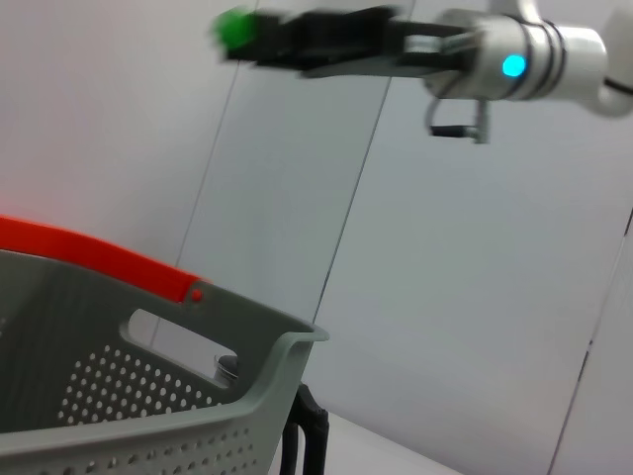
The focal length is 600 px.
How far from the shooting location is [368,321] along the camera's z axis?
3.061ft

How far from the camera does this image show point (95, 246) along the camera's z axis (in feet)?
1.539

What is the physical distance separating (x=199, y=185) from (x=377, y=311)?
41.3 cm

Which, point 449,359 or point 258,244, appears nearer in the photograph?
point 258,244

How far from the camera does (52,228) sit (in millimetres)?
458

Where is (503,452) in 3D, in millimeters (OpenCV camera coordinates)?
(271, 296, 852)

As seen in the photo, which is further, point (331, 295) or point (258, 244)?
point (331, 295)

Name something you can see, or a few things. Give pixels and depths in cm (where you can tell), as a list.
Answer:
- green block (233, 28)
- orange-red bar (99, 259): 46.7 cm

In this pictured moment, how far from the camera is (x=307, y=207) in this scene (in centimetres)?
82.5

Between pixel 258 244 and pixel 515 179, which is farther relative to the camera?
pixel 515 179

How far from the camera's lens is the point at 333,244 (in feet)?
3.047

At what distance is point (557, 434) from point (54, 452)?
78.5 cm

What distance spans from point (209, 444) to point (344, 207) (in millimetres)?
668

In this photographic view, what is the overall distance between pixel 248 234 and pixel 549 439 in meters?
0.502

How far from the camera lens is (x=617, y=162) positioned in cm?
82.0

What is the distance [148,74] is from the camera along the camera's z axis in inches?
20.57

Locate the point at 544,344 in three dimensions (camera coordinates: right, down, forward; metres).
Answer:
(0.324, 0.143, 0.841)

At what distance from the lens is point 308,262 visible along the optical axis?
2.865ft
